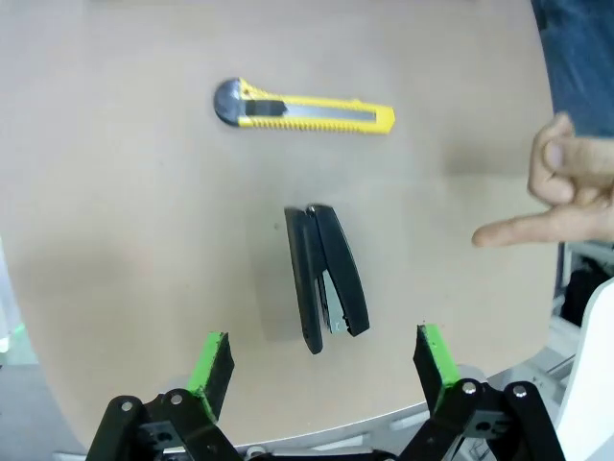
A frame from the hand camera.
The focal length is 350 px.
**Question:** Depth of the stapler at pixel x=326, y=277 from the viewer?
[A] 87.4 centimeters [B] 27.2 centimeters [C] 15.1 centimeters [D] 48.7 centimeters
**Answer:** B

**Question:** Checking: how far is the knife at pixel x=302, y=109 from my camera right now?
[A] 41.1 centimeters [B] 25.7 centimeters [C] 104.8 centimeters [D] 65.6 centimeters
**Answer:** B

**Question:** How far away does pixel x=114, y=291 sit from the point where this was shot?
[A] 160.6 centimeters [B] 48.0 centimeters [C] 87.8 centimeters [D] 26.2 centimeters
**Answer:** D

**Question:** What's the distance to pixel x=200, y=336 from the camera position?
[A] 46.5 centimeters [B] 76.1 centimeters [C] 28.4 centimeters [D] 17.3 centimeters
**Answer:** C

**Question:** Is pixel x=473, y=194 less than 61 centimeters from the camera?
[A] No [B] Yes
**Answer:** B

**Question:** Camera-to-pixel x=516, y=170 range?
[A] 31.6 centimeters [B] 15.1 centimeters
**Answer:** A

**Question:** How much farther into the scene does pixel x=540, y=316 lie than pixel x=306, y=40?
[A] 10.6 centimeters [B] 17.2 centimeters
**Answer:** A

